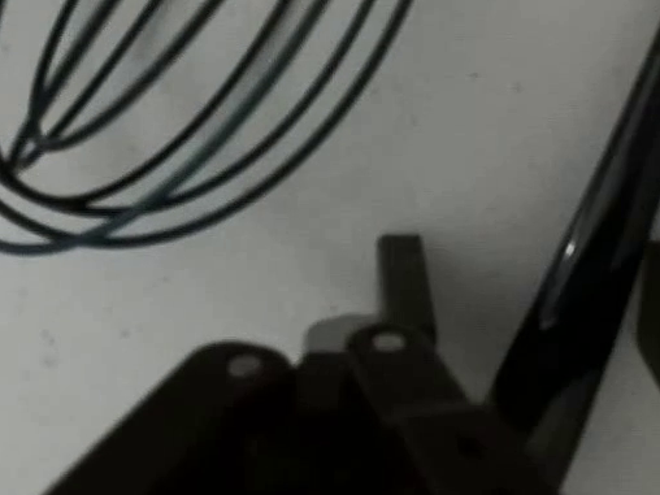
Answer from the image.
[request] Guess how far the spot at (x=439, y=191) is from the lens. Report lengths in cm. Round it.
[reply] 17
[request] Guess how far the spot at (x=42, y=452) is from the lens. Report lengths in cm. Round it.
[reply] 18
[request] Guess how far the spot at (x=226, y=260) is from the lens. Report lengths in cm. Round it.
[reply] 17
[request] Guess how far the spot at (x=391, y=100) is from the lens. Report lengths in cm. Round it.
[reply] 17
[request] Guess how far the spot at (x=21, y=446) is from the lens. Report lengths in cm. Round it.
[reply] 18
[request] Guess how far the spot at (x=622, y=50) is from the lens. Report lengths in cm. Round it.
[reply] 16
